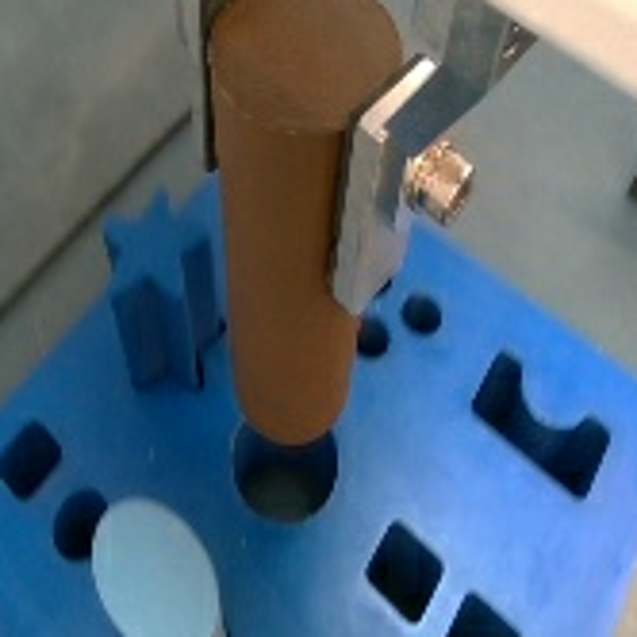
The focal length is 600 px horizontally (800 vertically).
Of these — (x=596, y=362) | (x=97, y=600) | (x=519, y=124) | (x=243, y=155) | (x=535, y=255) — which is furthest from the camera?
(x=519, y=124)

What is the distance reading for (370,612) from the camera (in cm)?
22.1

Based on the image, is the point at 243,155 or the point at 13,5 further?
the point at 13,5

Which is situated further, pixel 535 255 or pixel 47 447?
pixel 535 255

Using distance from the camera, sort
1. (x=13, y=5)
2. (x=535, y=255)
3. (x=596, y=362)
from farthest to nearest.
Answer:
(x=535, y=255), (x=13, y=5), (x=596, y=362)

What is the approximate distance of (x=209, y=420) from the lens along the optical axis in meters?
0.25

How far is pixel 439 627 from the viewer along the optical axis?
0.723 ft

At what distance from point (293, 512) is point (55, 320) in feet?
0.52

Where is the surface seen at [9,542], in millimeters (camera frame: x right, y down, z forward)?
(-120, 66, 221)

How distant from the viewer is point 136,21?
0.37 metres

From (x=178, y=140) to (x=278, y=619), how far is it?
0.855 feet

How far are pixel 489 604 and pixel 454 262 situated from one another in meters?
0.12

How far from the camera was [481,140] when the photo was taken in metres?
0.41

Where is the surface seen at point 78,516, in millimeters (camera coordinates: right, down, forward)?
(-99, 61, 238)

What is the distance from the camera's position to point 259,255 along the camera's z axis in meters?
0.14

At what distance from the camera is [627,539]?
24.1 centimetres

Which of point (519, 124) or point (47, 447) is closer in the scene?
point (47, 447)

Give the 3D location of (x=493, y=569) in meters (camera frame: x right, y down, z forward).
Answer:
(0.065, 0.071, 0.232)

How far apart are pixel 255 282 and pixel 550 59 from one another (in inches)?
15.09

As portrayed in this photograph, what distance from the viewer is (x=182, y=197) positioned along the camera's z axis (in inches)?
14.70

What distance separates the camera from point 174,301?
21.9 cm

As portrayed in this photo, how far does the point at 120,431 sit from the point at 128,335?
3.5 centimetres

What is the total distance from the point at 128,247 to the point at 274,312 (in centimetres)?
9.9
